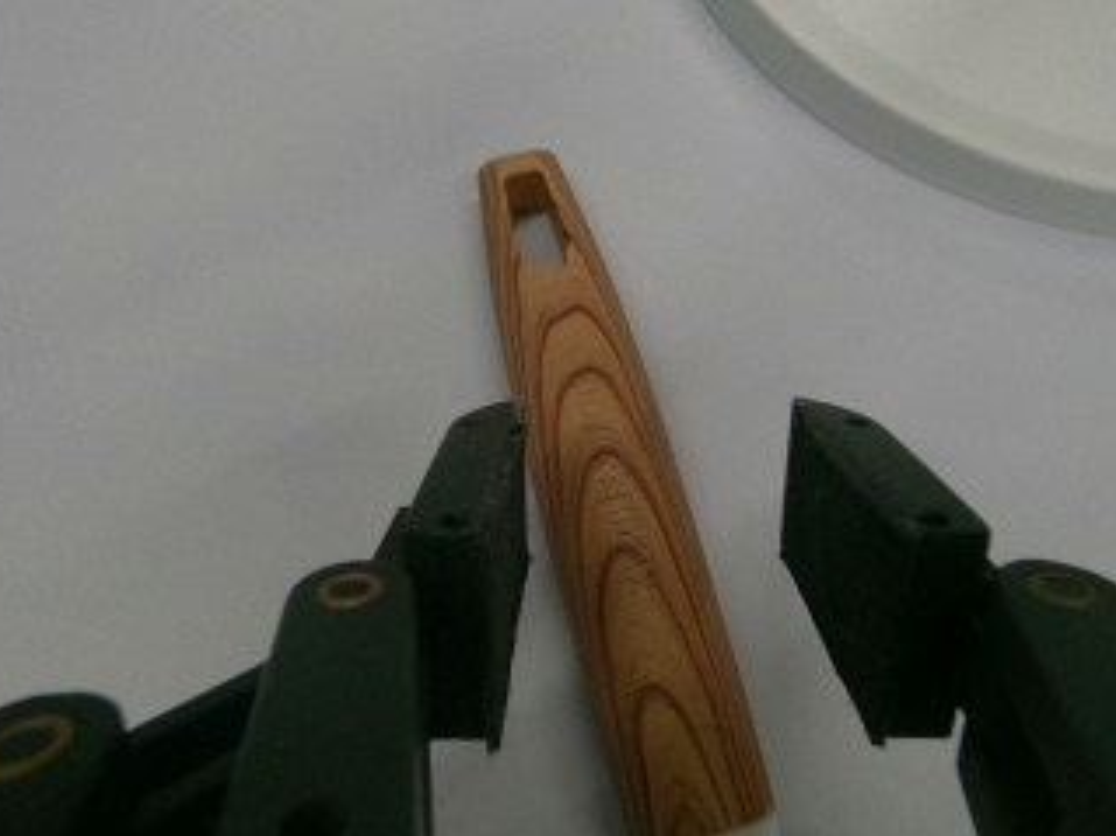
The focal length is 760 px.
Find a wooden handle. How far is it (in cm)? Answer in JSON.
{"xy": [606, 526], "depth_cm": 11.5}
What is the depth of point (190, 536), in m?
0.132
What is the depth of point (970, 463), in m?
0.136
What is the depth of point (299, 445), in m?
0.138
